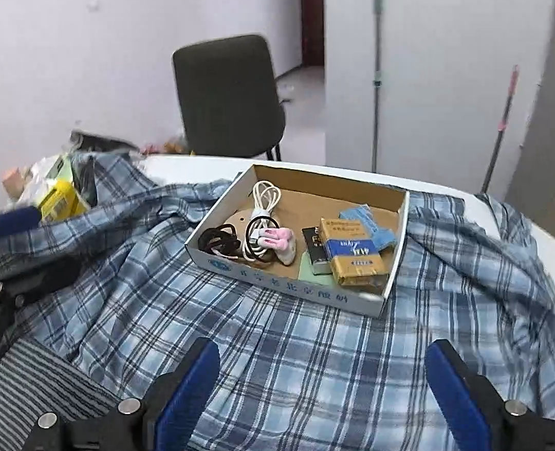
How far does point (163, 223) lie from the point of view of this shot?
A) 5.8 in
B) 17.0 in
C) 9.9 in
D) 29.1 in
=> B
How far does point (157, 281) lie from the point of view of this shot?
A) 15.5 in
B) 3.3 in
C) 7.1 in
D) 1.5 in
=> A
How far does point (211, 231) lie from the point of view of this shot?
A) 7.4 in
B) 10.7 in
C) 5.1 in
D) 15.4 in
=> D
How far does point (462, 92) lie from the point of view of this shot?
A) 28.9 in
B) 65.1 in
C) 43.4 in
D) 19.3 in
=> C
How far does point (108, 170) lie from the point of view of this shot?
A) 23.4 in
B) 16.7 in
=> B
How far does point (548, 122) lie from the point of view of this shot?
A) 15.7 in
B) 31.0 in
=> B
